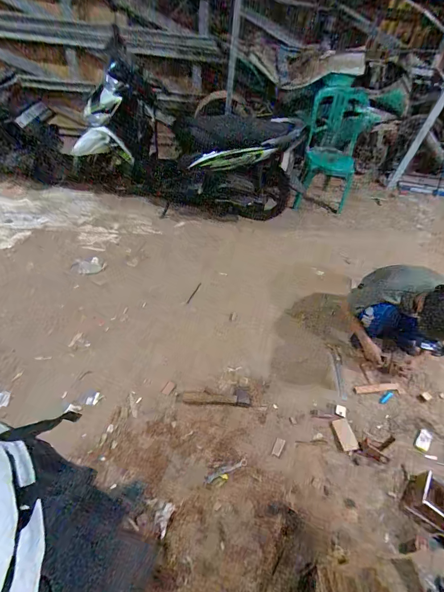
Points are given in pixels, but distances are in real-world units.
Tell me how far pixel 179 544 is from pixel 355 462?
2.694 feet

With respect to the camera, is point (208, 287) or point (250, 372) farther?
point (208, 287)

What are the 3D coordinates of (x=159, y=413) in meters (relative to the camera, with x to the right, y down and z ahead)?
(-0.299, 0.559, 1.492)

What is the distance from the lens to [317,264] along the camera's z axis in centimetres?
206.1

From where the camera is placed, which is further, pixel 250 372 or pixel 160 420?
pixel 250 372

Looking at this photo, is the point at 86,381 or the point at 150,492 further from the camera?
the point at 86,381

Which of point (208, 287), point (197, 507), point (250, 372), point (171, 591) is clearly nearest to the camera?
point (171, 591)

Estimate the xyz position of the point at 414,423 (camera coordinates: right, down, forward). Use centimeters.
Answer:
(94.4, 62.7, 153.2)

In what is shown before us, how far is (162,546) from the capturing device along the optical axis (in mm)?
1165

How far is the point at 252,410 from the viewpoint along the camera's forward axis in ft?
5.10

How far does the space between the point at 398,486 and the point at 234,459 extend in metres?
0.76

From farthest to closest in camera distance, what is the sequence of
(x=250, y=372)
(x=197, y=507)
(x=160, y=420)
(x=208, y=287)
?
1. (x=208, y=287)
2. (x=250, y=372)
3. (x=160, y=420)
4. (x=197, y=507)

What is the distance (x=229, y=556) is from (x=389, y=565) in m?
0.55

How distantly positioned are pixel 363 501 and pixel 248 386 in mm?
673

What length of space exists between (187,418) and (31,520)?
109.4 cm

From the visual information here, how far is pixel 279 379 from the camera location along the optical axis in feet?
5.50

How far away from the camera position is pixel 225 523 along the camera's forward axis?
1.23 m

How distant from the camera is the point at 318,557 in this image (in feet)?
3.71

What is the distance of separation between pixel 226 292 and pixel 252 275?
9.28 inches

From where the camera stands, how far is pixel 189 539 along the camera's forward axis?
3.894 ft

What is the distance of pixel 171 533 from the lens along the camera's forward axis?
1.19 meters

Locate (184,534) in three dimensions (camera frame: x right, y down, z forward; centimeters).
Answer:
(-14.3, 91.5, 119.8)

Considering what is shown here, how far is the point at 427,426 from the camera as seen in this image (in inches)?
60.41
